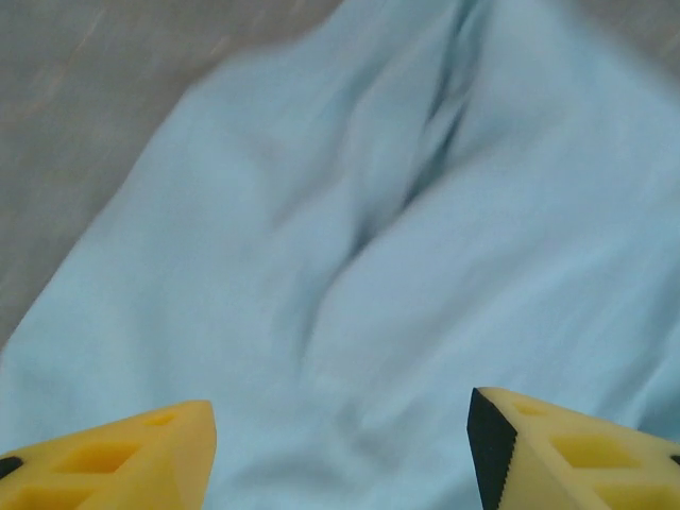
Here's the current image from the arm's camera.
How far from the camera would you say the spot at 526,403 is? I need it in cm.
Somewhere near 8.0 centimeters.
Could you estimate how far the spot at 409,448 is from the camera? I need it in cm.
It's about 22.0 centimeters away.
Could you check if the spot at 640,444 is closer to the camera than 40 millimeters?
no
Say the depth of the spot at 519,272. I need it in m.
Around 0.222 meters.
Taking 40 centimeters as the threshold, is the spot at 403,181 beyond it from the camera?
no
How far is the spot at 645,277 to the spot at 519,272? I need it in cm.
~6.9 centimeters
